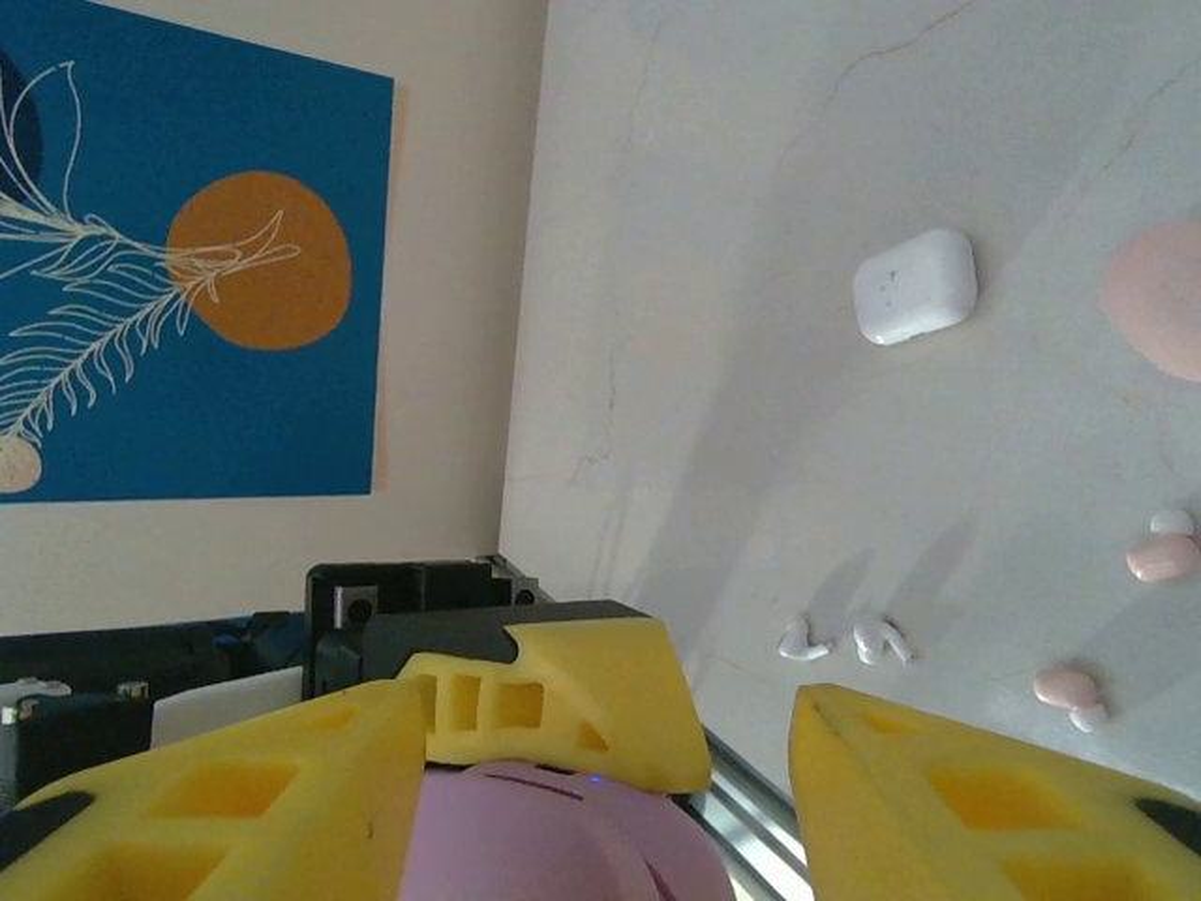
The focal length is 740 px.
Give your best guess for how wide the white case at (918, 286) is.
Answer:
56 mm
I'd like to know the distance between the white case at (918, 286) and the pink case at (1162, 301).
Answer:
100 mm
